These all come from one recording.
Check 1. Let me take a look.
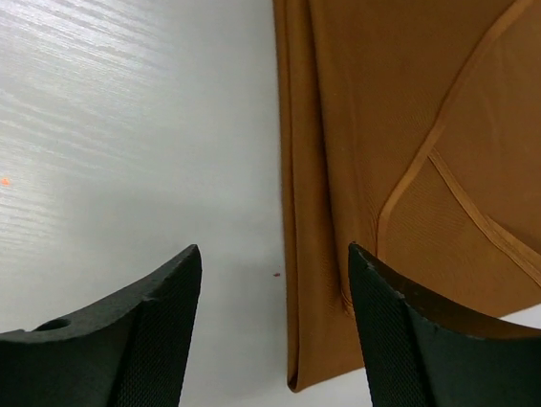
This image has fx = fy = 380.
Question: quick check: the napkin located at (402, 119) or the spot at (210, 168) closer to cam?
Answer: The spot at (210, 168).

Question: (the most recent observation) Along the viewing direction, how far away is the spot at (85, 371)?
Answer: Around 62 mm.

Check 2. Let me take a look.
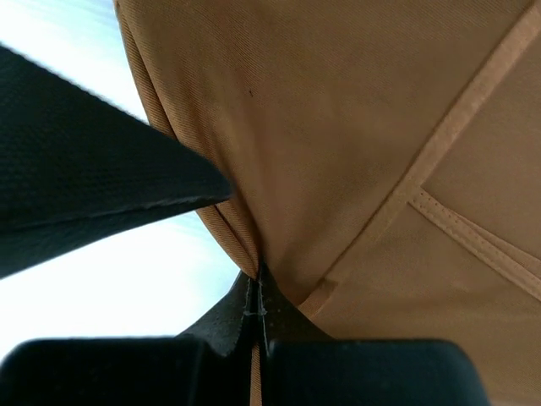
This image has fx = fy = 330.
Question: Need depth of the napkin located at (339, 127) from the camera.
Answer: Around 119 mm.

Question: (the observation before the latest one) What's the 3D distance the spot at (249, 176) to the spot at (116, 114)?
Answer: Around 64 mm.

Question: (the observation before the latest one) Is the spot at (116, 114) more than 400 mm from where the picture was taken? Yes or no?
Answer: No.

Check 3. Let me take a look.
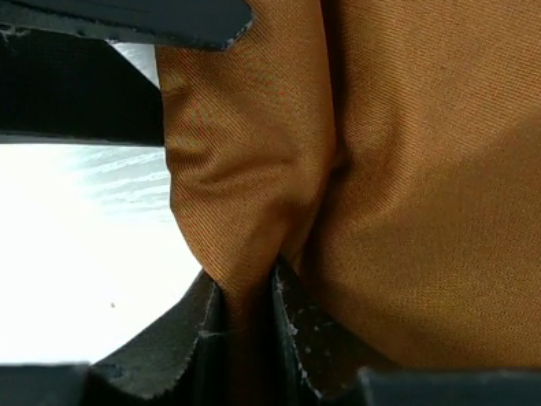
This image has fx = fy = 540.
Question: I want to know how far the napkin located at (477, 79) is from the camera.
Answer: Around 121 mm.

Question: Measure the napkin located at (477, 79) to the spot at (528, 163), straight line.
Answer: Around 22 mm.

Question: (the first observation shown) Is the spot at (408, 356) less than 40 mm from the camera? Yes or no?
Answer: No.

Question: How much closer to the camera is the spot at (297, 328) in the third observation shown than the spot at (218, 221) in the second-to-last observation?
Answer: 36 mm.

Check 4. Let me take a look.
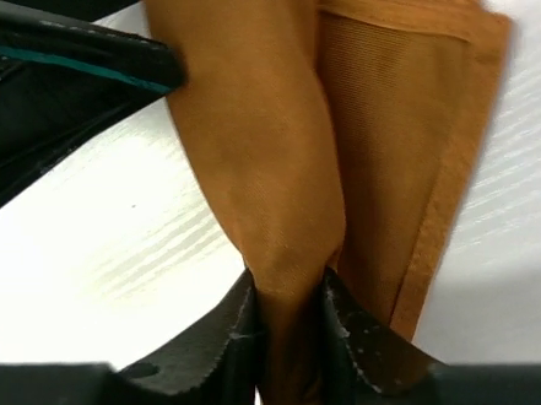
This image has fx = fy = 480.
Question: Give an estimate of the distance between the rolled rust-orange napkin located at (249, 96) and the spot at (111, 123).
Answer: Around 37 mm.

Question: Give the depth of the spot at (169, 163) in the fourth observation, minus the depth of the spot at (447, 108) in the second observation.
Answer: 68 mm.

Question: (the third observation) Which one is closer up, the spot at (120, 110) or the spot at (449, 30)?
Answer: The spot at (449, 30).

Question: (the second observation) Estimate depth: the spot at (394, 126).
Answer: Around 117 mm.

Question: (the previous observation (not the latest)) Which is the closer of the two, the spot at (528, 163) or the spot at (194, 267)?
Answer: The spot at (528, 163).

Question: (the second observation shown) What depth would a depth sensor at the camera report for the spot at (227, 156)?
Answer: Around 129 mm.

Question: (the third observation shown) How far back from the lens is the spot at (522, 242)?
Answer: Around 120 mm.

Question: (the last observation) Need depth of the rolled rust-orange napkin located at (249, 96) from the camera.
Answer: Around 125 mm.

